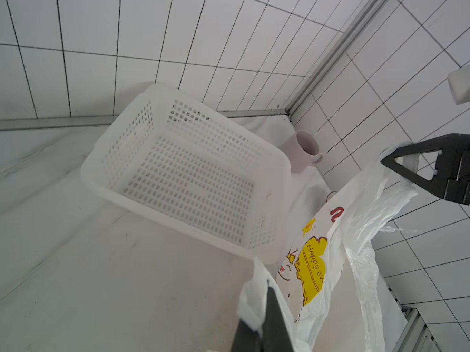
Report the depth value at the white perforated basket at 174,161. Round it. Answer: roughly 53 cm
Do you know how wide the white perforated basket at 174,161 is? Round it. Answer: roughly 35 cm
